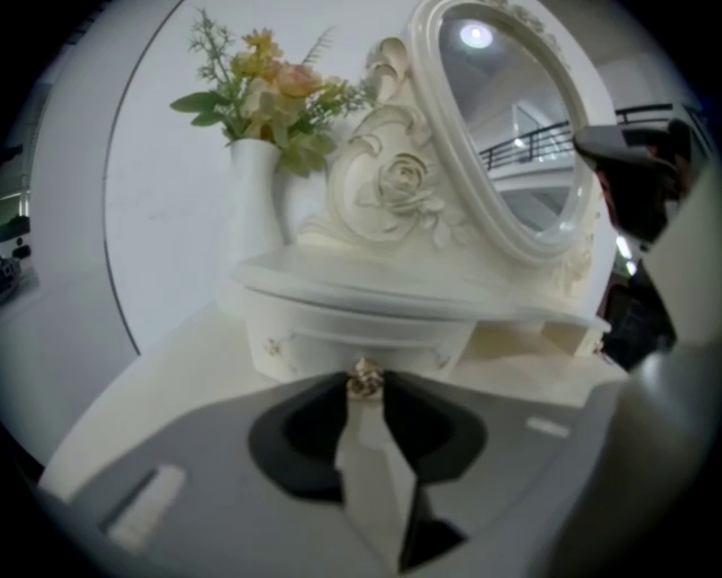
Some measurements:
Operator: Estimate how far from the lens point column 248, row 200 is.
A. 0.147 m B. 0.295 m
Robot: A.
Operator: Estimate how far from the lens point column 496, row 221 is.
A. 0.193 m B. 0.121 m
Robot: A.
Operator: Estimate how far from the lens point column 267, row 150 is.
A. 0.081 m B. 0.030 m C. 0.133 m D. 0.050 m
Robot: C.
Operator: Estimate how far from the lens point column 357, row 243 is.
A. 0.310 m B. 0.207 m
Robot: B.
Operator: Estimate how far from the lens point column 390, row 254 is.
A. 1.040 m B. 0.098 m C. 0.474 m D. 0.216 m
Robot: D.
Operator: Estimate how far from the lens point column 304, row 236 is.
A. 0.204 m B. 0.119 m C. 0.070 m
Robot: A.
